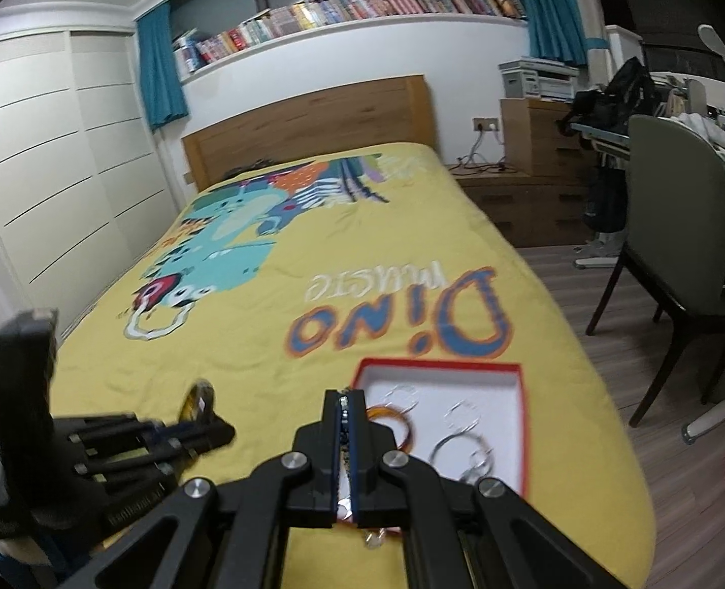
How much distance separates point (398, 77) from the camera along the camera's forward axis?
1445 mm

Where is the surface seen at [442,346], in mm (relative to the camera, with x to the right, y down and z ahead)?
(115, 72, 430)

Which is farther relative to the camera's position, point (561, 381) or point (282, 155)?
point (282, 155)

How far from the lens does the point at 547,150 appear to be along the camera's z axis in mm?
1292

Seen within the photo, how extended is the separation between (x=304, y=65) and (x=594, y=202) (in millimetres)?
1738

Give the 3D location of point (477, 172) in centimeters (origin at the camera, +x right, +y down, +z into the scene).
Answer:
(62.6, -66.4, 152.0)

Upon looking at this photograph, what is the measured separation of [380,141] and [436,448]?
1710mm

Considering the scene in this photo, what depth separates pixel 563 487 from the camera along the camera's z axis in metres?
0.23

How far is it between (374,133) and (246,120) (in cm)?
78.3

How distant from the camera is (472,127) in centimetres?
161.9

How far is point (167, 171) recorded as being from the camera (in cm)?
181.2

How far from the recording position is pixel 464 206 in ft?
3.07

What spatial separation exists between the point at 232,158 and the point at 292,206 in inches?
37.02

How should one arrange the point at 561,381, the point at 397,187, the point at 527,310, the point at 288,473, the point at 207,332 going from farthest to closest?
1. the point at 397,187
2. the point at 207,332
3. the point at 527,310
4. the point at 561,381
5. the point at 288,473

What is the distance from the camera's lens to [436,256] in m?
0.66

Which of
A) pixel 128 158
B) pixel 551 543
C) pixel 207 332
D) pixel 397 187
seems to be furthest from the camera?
pixel 128 158

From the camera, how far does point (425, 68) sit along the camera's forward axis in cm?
143.0

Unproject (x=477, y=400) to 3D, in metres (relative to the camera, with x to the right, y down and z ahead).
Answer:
(0.142, 0.126, 0.346)

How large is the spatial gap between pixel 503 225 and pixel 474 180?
0.30 m

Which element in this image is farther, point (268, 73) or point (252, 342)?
point (268, 73)

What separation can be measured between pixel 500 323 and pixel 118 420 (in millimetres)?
491

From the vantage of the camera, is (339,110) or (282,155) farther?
(282,155)

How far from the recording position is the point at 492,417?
32.2cm
